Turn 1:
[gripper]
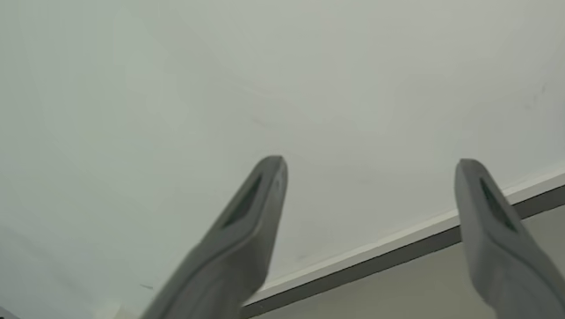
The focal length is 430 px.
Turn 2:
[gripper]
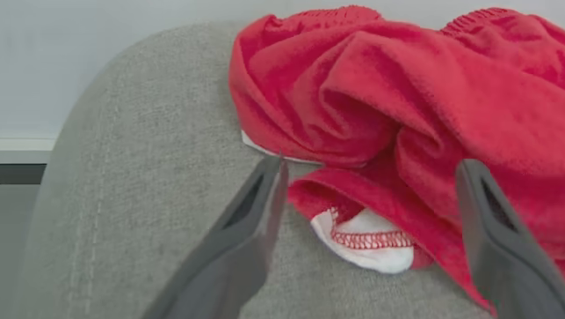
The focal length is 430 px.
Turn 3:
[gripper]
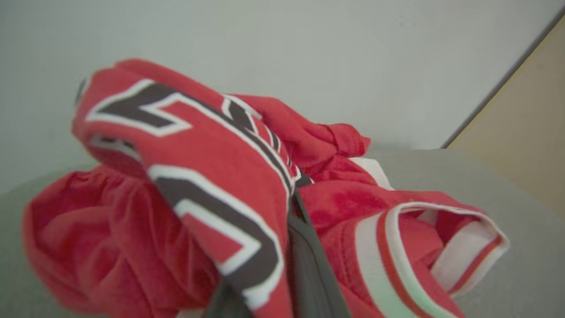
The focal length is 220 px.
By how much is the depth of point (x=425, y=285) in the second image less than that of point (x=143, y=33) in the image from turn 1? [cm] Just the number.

47.6

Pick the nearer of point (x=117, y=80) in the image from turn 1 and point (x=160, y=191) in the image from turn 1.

point (x=117, y=80) in the image from turn 1

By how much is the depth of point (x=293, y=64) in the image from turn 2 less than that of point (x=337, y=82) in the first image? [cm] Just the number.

41.4

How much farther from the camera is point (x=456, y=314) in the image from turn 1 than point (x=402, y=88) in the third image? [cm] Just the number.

13.1

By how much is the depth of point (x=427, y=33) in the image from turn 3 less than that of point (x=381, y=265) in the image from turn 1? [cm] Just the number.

38.6

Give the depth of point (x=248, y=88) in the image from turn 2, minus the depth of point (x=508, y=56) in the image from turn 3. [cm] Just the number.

-34.4

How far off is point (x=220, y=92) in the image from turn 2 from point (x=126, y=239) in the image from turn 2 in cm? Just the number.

7.9

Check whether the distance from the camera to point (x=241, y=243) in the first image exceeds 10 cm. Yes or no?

no

